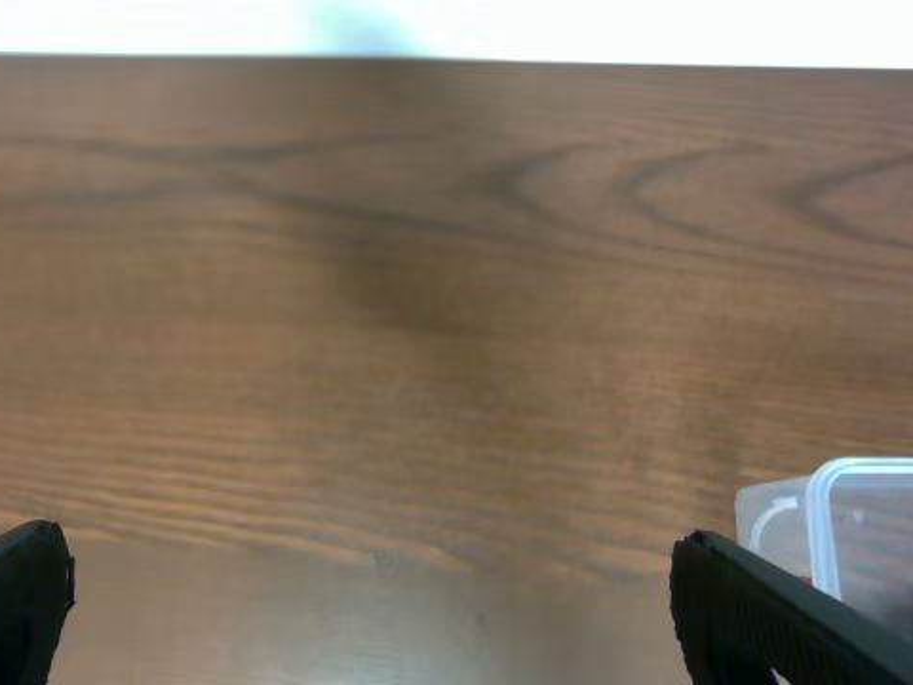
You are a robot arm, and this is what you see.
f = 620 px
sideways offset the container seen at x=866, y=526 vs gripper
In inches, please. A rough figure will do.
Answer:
11 inches right, more or less.
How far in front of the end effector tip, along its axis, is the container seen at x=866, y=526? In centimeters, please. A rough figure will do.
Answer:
Still 20 centimeters.
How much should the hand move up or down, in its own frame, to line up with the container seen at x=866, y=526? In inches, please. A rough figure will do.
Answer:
You'd move 7 inches down.
